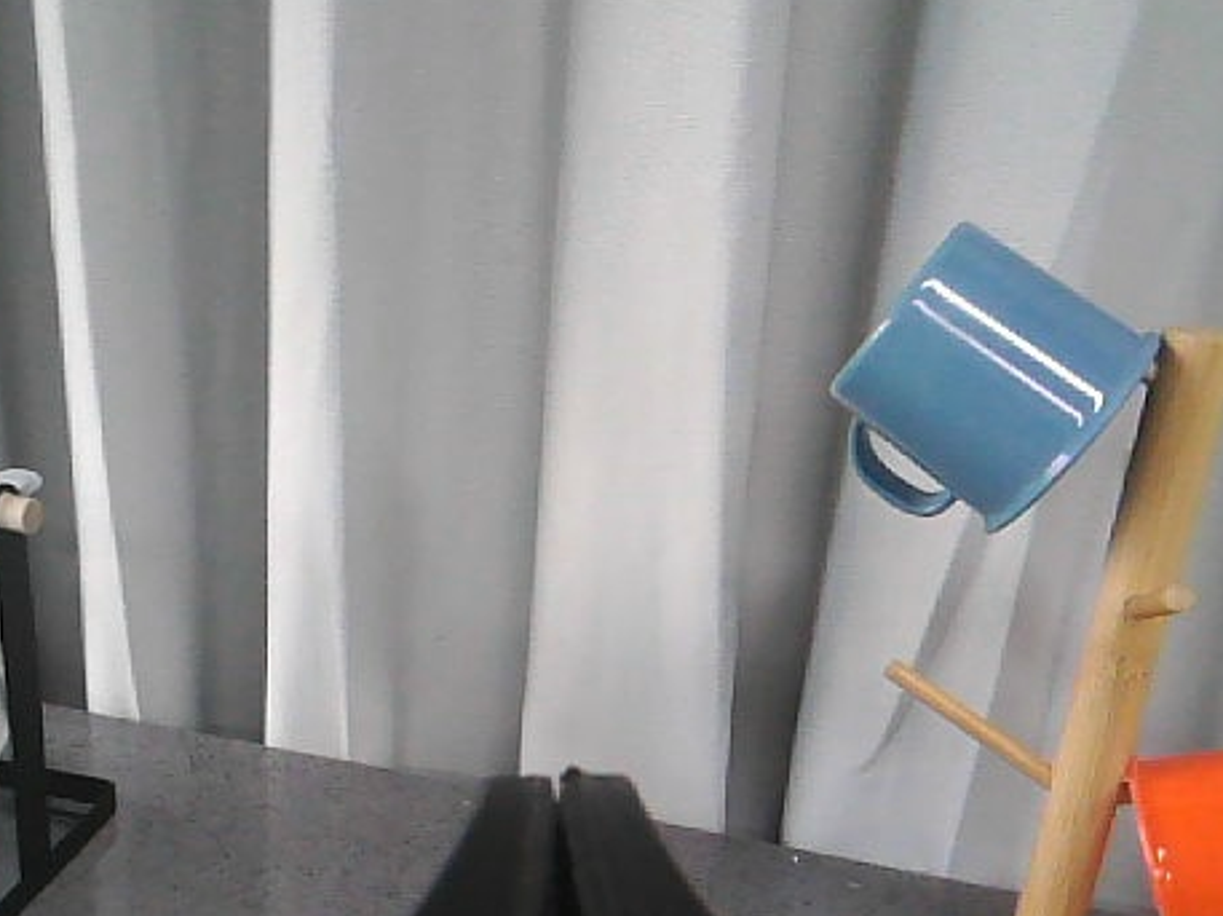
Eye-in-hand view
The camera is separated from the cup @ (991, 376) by 37 cm.
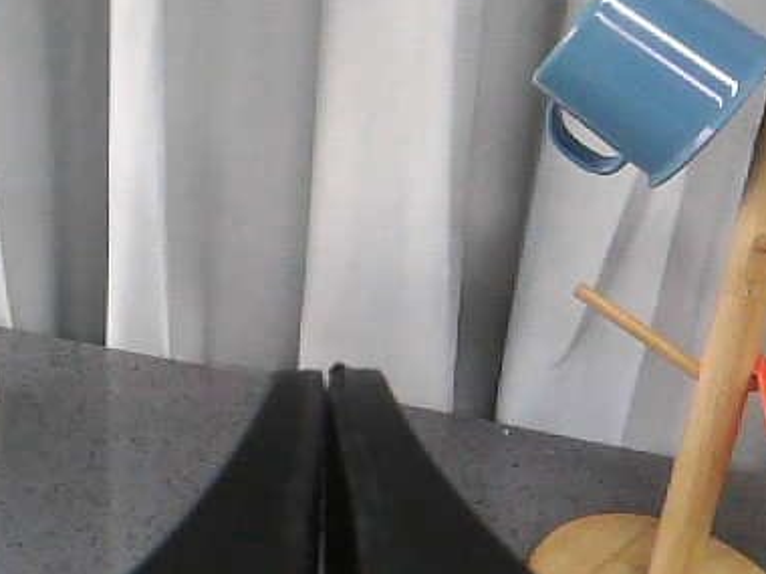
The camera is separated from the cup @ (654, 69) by 37 cm.
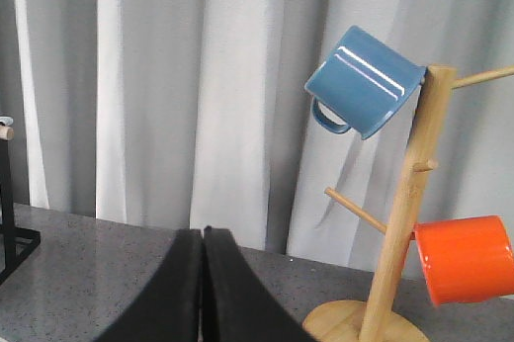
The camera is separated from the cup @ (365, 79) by 37 cm.
